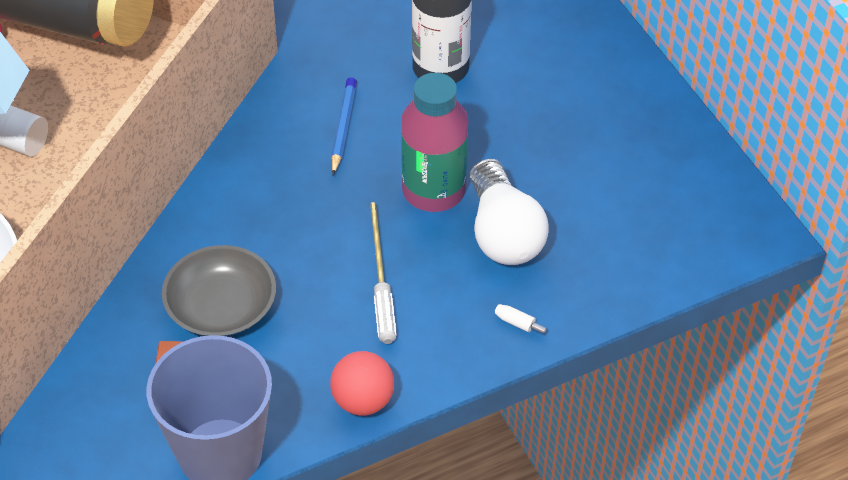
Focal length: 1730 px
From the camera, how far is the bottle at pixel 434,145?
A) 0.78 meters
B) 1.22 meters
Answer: B)
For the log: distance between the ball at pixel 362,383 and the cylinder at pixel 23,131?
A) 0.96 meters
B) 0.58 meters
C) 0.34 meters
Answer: C)
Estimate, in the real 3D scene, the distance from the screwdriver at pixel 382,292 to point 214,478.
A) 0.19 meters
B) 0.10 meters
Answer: A)
